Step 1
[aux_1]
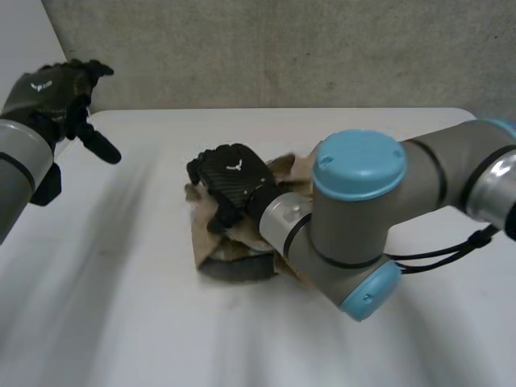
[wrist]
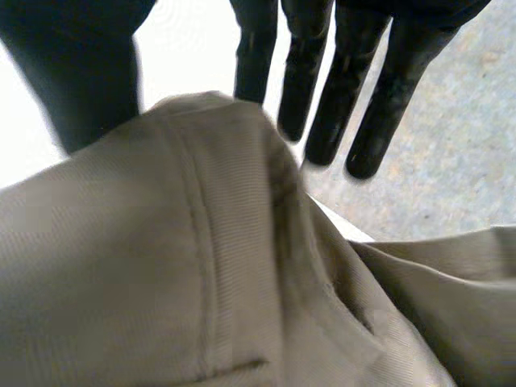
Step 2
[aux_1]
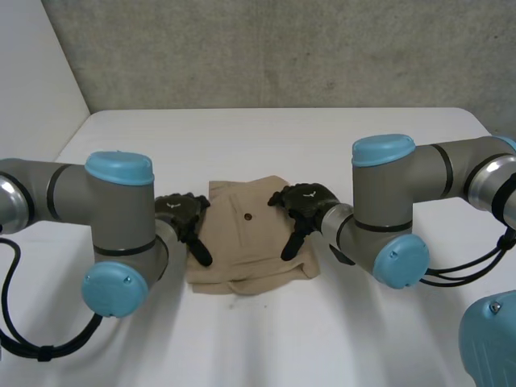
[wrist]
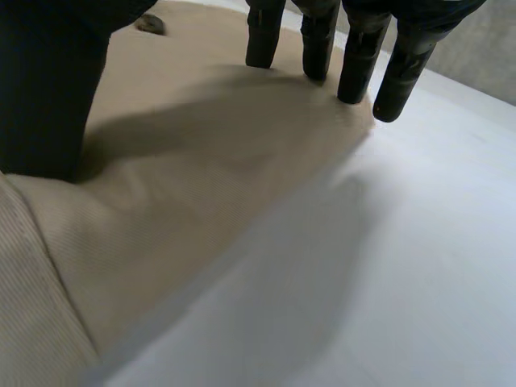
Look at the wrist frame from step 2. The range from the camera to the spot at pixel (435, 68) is 0.532 m.
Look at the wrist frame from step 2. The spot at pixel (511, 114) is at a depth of 0.437 m.
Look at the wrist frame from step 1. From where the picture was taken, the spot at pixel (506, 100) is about 0.545 m away.
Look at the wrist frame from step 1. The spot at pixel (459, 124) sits 0.598 m from the camera.
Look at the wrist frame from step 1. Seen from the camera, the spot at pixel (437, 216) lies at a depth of 0.609 m.
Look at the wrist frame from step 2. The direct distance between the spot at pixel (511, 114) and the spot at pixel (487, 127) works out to 0.092 m.
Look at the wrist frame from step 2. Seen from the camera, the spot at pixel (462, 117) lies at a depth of 0.402 m.
